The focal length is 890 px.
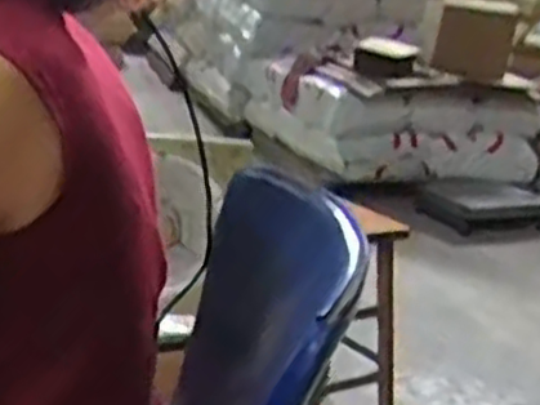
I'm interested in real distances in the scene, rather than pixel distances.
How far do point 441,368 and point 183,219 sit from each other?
1013 mm

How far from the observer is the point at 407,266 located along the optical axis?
278.1cm

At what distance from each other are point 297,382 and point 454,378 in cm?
183.5

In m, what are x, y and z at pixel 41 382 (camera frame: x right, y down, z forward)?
(-0.223, 0.176, 0.845)

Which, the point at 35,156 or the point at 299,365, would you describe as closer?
the point at 35,156

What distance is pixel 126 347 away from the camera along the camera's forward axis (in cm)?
86.1

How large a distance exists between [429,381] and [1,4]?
6.409 ft

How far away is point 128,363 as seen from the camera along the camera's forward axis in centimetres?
87.3

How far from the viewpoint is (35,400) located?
2.794 feet

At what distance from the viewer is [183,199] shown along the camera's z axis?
182.8 cm

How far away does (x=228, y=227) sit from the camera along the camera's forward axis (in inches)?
43.72

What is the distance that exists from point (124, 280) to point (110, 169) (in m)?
0.12

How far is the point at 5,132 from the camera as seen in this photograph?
0.63 metres

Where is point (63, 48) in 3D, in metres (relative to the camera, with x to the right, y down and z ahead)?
(-0.170, -0.127, 0.720)

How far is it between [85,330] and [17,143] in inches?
10.18

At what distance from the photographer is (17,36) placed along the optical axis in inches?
27.75

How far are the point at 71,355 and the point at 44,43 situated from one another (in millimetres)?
307

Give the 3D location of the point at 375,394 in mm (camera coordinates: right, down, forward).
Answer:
(244, 447, 2090)

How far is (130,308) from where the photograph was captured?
0.84m
